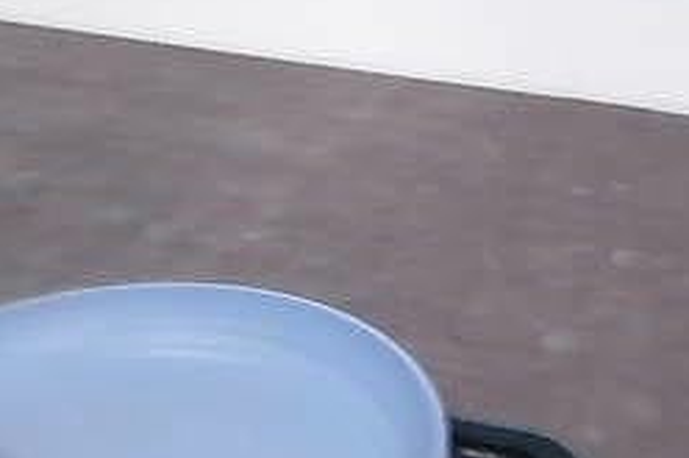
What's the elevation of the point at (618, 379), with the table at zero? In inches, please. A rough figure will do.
0 in
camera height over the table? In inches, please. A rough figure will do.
10 in
